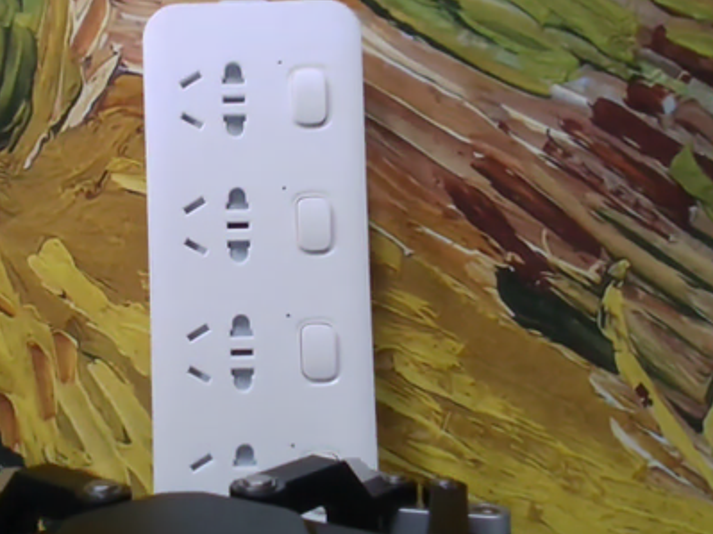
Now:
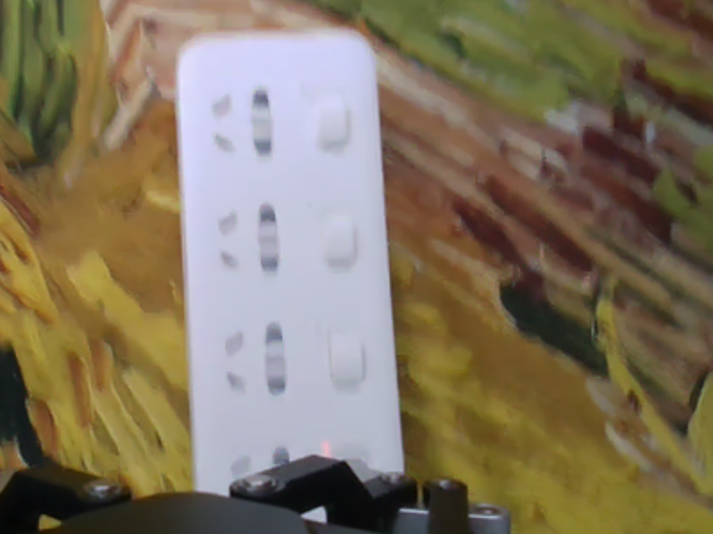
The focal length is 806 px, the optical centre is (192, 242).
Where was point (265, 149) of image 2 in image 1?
[237, 126]
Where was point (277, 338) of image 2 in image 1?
[245, 330]
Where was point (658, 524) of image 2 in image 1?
[666, 525]
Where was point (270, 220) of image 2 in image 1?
[241, 204]
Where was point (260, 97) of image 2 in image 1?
[232, 70]
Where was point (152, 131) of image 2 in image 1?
[119, 110]
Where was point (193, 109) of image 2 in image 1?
[158, 83]
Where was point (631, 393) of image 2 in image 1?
[641, 387]
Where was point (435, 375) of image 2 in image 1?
[422, 369]
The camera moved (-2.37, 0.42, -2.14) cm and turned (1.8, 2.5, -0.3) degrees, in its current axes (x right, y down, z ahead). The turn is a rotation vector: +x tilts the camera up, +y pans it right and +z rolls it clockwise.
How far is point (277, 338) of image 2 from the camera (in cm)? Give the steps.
Match in image 1: (245, 330)
Lens distortion: small
Without the rotation = (245, 330) rotated by (-1.8, -2.5, 0.3) degrees = (209, 356)
Disparity in x = 209 - 277 = -68 px
Pixels from centre = 209 - 192 = 17 px
Depth = (focal length × move right - pixels from centre × move ahead) / disparity = (806 × (-2.37) - 17 × (-2.14)) / (-68) = (-1910.22 - (-36.38)) / (-68) = -1873.84 / (-68) = 27.6 cm
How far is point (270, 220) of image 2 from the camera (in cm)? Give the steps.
Match in image 1: (241, 204)
Lens distortion: small
Without the rotation = (241, 204) rotated by (-1.8, -2.5, 0.3) degrees = (206, 230)
Disparity in x = 206 - 270 = -64 px
Pixels from centre = 206 - 192 = 14 px
Depth = (focal length × move right - pixels from centre × move ahead) / disparity = (806 × (-2.37) - 14 × (-2.14)) / (-64) = (-1910.22 - (-29.96)) / (-64) = -1880.26 / (-64) = 29.4 cm
